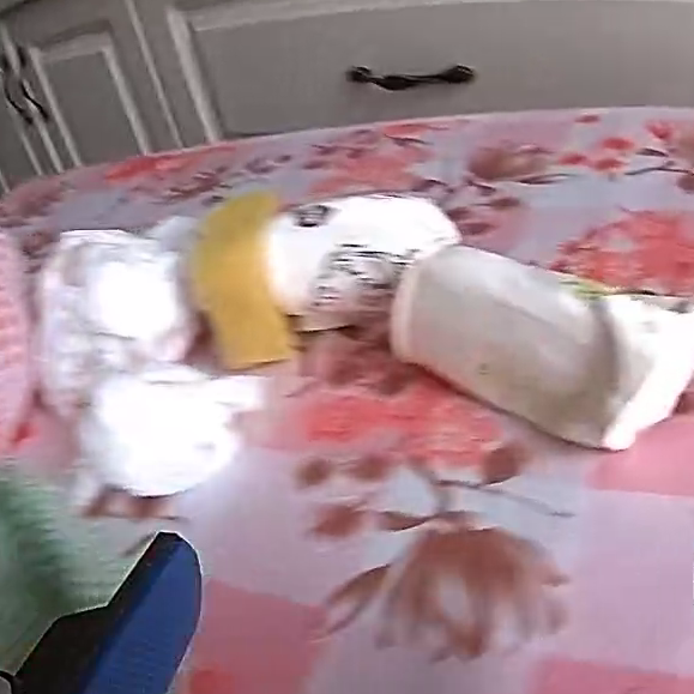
- To get the yellow sponge @ column 227, row 257 to the horizontal middle of the wrist-camera image, which way does it need to be moved sideways?
- Right.
- quick one: does the yellow sponge @ column 227, row 257 move right or left to get to the white tissue @ column 593, row 364?
- Right.
- In the image, should the yellow sponge @ column 227, row 257 move up or down to reach the white tissue @ column 593, row 364?
- Down.
